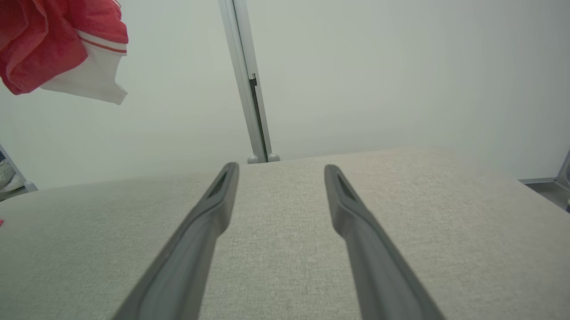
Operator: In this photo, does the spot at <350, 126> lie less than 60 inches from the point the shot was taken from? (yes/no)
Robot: Yes
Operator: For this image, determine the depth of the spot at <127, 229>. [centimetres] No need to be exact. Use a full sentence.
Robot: From the lens, the spot at <127, 229> is about 29 centimetres away.
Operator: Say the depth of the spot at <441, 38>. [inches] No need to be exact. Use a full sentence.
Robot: The estimated depth of the spot at <441, 38> from the camera is 21 inches.
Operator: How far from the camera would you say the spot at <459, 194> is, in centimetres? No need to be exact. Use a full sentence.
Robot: The range from the camera to the spot at <459, 194> is 27 centimetres.
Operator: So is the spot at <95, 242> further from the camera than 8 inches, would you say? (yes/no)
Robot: Yes
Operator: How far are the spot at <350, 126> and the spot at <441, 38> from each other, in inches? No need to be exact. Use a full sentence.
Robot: The distance from the spot at <350, 126> to the spot at <441, 38> is 12 inches.
